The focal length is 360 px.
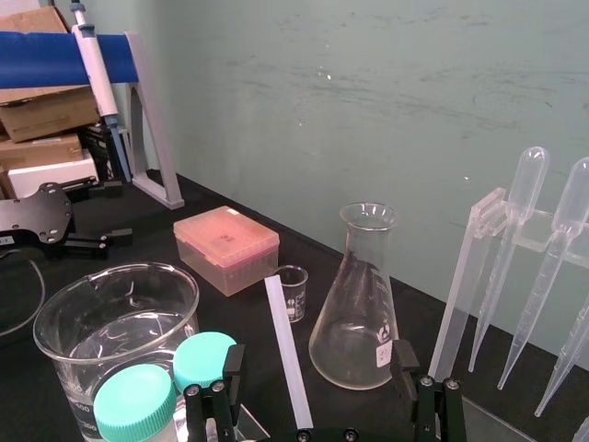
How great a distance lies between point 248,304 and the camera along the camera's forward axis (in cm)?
40.9

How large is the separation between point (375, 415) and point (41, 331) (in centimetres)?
24.4

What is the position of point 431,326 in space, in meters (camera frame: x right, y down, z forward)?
(0.142, 0.106, 0.385)

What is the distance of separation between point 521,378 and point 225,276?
0.995 ft

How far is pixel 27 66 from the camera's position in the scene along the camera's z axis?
1.530 ft

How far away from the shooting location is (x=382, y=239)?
26.8 centimetres

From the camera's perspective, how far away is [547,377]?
32.4 centimetres

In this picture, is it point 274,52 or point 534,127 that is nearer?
point 534,127

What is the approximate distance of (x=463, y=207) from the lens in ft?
2.079

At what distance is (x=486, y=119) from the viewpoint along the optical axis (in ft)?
1.837

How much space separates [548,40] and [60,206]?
621mm

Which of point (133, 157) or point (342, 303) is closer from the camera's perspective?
point (342, 303)

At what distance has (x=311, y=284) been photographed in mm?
451

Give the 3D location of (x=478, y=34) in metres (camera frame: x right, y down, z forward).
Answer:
(0.265, -0.283, 0.529)

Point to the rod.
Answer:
(286,336)

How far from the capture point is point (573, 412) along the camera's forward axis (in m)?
0.294

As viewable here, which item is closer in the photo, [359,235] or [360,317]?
[359,235]

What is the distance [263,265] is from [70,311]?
22.9cm
